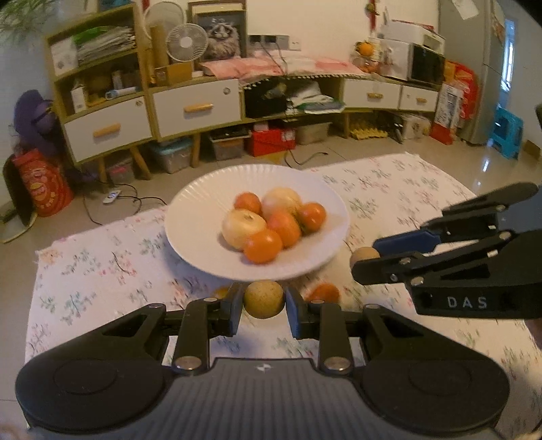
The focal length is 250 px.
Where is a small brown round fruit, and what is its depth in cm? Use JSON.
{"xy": [264, 300], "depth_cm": 14.3}
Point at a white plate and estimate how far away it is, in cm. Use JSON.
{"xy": [203, 203], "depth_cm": 32.1}
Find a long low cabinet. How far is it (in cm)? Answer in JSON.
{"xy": [196, 108], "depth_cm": 91.2}
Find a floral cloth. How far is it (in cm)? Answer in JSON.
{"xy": [390, 190], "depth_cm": 38.1}
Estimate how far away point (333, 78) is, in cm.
108.1
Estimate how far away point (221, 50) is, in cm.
99.1
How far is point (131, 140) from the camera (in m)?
0.888
